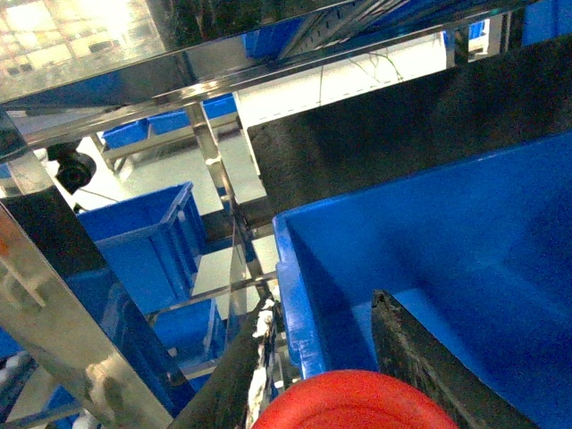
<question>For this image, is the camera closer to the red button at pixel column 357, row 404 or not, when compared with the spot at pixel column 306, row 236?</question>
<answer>yes</answer>
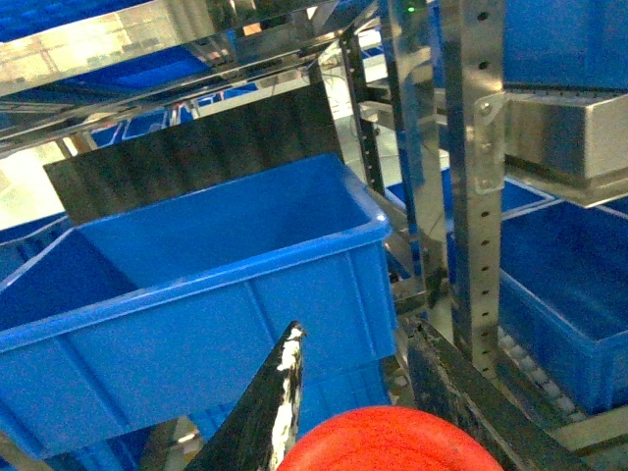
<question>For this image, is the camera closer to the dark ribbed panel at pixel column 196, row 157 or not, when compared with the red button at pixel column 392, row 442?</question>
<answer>no</answer>
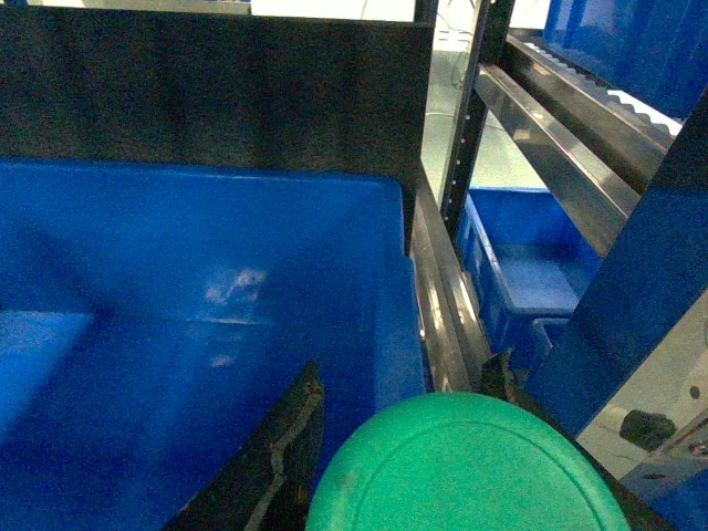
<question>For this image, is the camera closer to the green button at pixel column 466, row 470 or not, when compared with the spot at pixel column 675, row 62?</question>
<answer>yes</answer>
